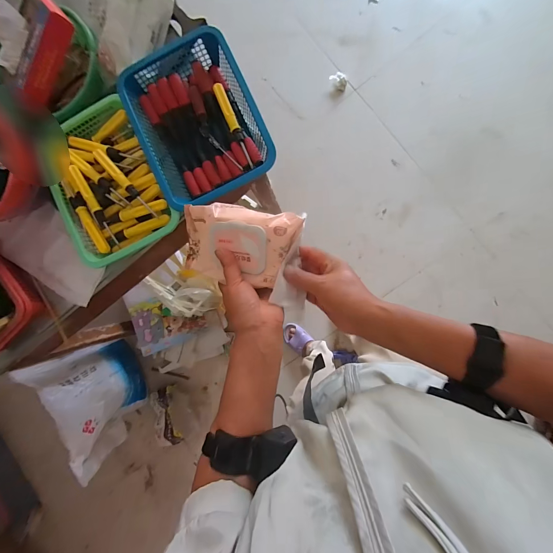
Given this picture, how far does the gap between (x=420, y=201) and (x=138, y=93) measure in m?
1.12

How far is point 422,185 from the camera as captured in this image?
1208 mm

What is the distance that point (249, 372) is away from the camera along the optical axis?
0.32 metres

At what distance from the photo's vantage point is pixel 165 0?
560 mm

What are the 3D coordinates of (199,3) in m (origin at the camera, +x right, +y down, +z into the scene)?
(-0.323, -1.140, 1.177)

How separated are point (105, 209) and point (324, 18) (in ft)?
4.75

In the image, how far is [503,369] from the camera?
26.6 cm

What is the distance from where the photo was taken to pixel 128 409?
130.1 cm

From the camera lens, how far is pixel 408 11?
1.30m

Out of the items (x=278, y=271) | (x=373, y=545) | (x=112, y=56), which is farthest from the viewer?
(x=112, y=56)

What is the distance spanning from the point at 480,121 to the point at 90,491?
8.790 feet

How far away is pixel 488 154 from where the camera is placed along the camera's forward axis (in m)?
1.30

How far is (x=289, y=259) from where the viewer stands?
14.21 inches

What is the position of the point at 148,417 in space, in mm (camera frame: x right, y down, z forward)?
(-636, 704, 1407)

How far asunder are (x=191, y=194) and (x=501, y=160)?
56.35 inches

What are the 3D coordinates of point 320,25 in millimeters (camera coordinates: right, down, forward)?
(209, -1185, 1335)

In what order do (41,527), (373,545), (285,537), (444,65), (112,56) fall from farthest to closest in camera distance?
(41,527) → (444,65) → (112,56) → (285,537) → (373,545)

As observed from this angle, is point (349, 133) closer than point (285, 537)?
No

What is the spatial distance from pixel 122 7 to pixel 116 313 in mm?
1090

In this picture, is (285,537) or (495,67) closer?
(285,537)

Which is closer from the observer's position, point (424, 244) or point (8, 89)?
point (8, 89)

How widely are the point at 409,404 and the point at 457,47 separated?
1.62 meters

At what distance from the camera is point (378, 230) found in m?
1.28
